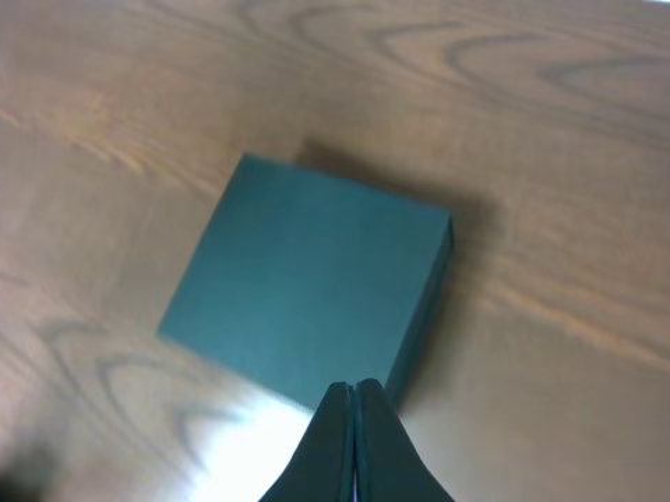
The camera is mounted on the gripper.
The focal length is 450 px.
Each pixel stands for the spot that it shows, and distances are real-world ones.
> The spot at (475, 292) and the spot at (599, 124): distance? A rough figure will do. Say it as you would aloud.
eight inches
> Which is nearer to us in this shot, the spot at (145, 27) or the spot at (620, 477)?
the spot at (620, 477)
> Roughly how far is the spot at (233, 223) from the spot at (145, 27) in the actual scene? A rough figure will do. Say it as you would aloud.
sixteen inches
> Along the viewing direction, how far away is the spot at (233, 223)? A rough figure will do. Say it as you would aloud.
sixteen inches
> quick q: the spot at (540, 144) under 40 inches from the cam?
yes
> how far the spot at (423, 142) from the spot at (540, 144)
A rough figure will do. Say it as you would aloud.
four inches
